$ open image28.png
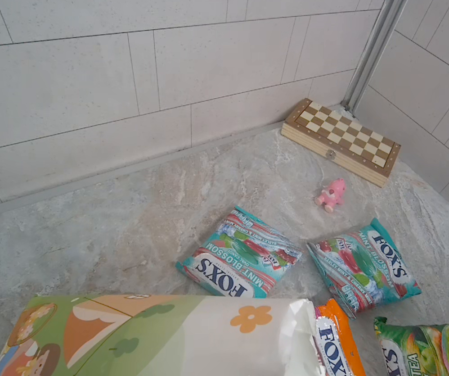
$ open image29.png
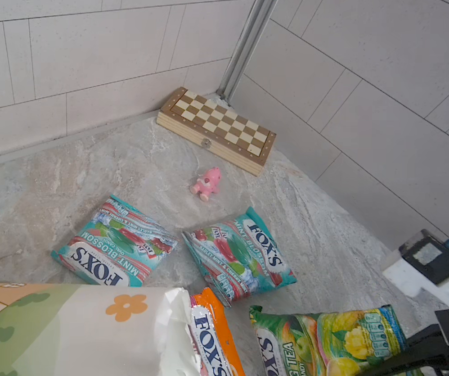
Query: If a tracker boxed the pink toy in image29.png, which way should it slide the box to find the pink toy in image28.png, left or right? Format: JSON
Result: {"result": "right"}
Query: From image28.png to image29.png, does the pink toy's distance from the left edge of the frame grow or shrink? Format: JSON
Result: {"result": "shrink"}
